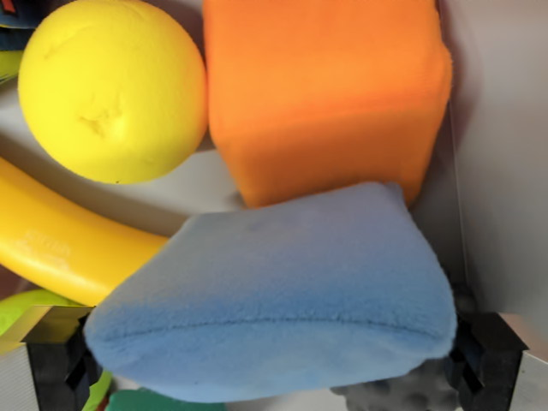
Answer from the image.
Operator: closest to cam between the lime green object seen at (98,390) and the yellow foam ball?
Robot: yellow foam ball
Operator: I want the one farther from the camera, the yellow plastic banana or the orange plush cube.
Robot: yellow plastic banana
